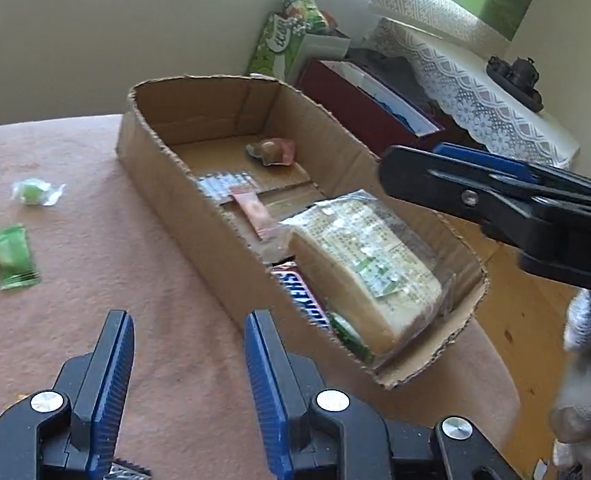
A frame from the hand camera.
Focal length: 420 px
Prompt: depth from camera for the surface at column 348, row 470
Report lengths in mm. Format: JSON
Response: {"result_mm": 65}

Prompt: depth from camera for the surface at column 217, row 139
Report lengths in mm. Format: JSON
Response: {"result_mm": 371}

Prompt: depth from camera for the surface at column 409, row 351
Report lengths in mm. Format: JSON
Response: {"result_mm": 261}

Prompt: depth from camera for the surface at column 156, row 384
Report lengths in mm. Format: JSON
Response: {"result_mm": 201}

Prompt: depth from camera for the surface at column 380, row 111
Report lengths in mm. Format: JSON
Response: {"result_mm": 833}

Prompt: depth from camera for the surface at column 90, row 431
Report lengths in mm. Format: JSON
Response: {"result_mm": 68}

